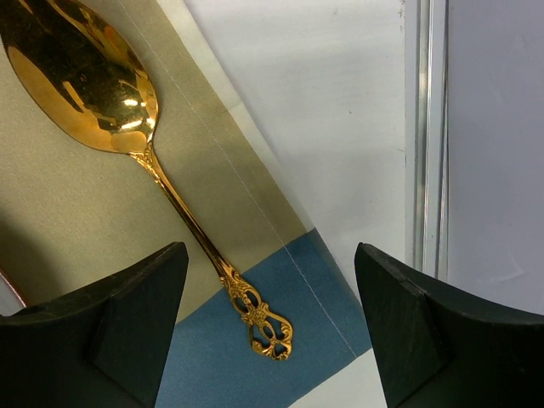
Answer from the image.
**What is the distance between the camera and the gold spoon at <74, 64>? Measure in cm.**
11.9

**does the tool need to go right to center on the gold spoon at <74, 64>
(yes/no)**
No.

